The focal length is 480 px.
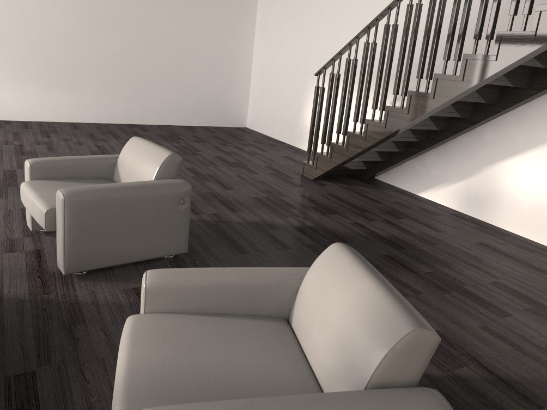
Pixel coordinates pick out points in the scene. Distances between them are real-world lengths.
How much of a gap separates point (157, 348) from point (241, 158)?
5287mm

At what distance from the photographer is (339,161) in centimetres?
548

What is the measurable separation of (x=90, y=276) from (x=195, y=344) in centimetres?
153

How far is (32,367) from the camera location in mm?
2104

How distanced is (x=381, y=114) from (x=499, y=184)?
1368 millimetres

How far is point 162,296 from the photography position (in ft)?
6.05

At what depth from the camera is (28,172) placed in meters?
3.33

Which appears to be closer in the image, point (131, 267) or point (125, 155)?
point (131, 267)

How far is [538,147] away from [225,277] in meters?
3.74

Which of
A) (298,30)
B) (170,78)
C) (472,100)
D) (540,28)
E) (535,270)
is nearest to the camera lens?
(540,28)

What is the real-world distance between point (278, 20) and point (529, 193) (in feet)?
18.2

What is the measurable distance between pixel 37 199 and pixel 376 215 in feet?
10.1

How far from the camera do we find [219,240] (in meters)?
3.74

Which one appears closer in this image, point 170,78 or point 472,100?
point 472,100

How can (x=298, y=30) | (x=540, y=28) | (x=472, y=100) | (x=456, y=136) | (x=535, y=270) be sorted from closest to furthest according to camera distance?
(x=540, y=28), (x=535, y=270), (x=472, y=100), (x=456, y=136), (x=298, y=30)

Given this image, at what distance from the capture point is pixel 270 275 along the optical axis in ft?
6.45

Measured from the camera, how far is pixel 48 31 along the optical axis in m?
7.61

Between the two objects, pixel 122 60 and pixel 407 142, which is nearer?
pixel 407 142

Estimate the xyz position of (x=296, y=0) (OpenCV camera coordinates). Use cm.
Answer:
(38, -339, 789)

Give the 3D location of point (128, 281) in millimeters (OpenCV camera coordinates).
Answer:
(-879, 464, 2939)

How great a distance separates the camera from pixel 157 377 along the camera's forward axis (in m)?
1.49

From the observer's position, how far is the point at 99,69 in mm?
8135

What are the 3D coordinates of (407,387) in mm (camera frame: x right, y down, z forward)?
(376, 512, 1373)
